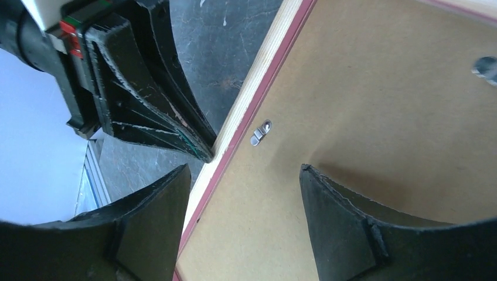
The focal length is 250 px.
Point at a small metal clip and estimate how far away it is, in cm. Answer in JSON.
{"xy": [261, 131], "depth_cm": 18.9}
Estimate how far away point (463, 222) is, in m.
0.113
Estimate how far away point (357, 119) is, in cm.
14.5
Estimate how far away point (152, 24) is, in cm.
14.8
